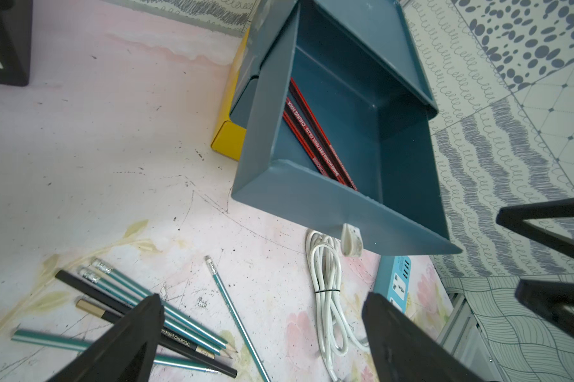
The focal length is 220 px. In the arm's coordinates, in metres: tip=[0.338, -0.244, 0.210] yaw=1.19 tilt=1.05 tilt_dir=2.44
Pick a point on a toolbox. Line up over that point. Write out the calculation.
Toolbox: pixel (373, 132)
Spot straight below the gripper: (182, 309)
Offset right in the picture ≈ 0.181 m
Offset up in the picture ≈ 0.194 m
Picture right, in the arm's axes = (cos(yaw), sin(yaw)) = (cos(1.19), sin(1.19)) = (0.372, 0.928)
Picture up, in the arm's axes = (-sin(yaw), cos(yaw)) = (-0.928, 0.372)
Move = offset right · picture right + offset up · picture up = 0.181 · (0.372, 0.928) + 0.194 · (-0.928, 0.372) = (-0.113, 0.240) m
New position = tip + move = (0.338, -0.244) + (-0.113, 0.240) = (0.225, -0.004) m
Distance to move = √((-0.113)² + 0.240²) = 0.265 m
Already lined up (within 0.02 m)? 0.265 ≥ 0.02, so no
